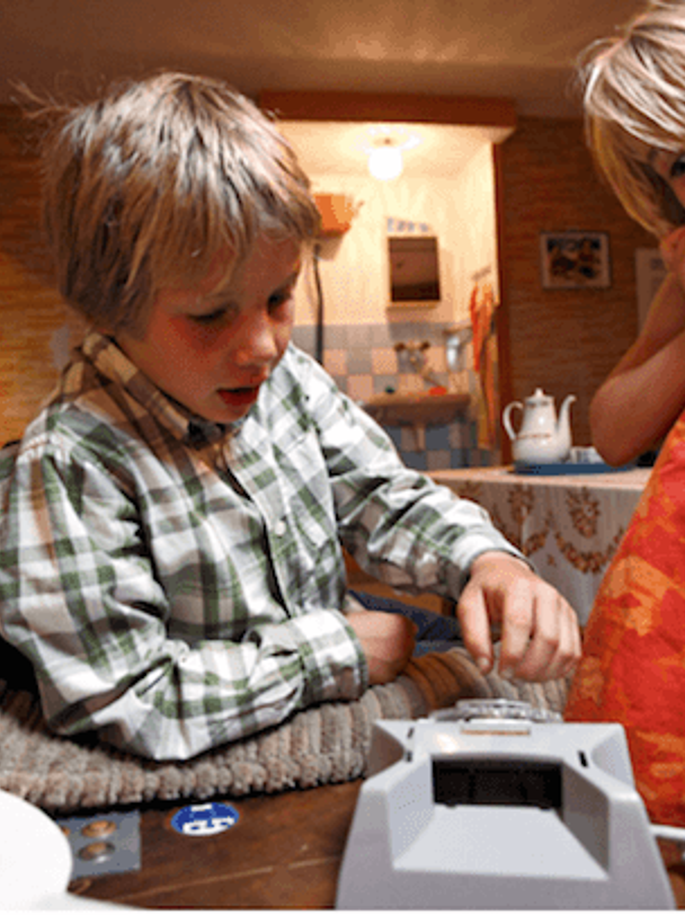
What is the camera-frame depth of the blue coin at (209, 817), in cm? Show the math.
Opposite edges: (170, 825), (239, 814)
Real size parallel to the image plane ≈ 4.6 cm
Size in the image = √((239 - 170)² + (825 - 814)²) = 70 px
Focal length ≈ 810 px
Depth = focal length · real size / size in the image = 810 · 4.6 / 70 = 53.2 cm
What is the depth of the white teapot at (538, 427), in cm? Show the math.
Opposite edges: (537, 387), (537, 465)
Real size parallel to the image plane ≈ 21.0 cm
Size in the image = 465 - 387 = 78 px
Depth = focal length · real size / size in the image = 810 · 21.0 / 78 = 218.1 cm
